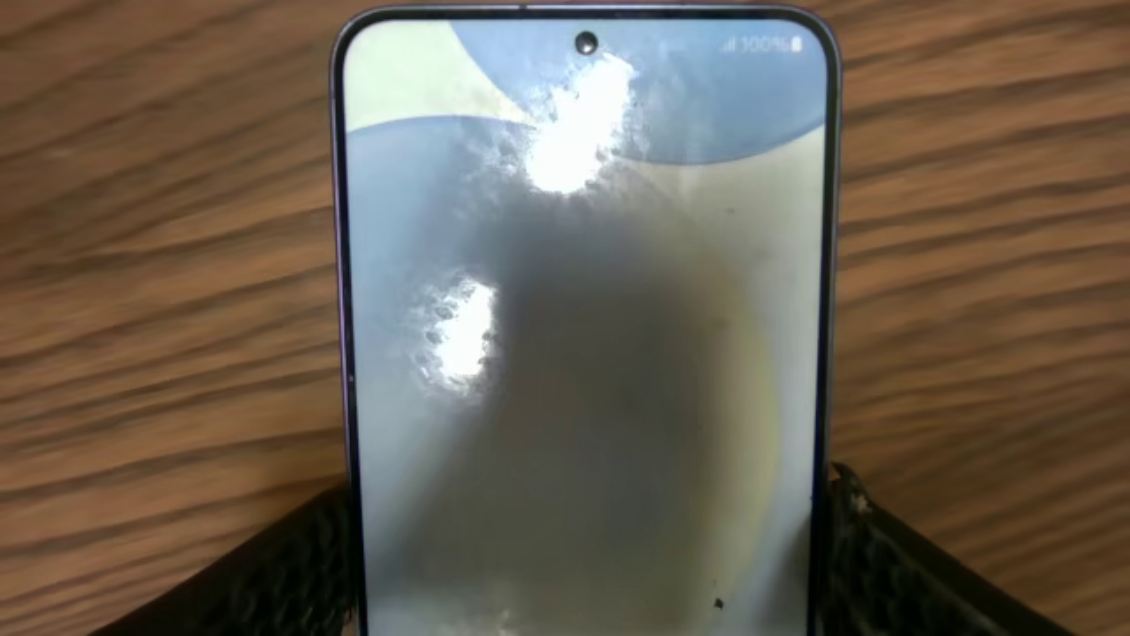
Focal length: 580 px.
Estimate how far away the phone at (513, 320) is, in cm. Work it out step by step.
Real size: about 8.0 cm
Endpoints: (341, 320), (830, 320)
Size in pixels = 830 - 341 = 489 px
Depth = focal length * real size / size in pixels = 580 * 8.0 / 489 = 9.5 cm
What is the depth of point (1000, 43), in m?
0.093
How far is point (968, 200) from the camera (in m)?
0.095
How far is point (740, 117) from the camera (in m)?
0.090
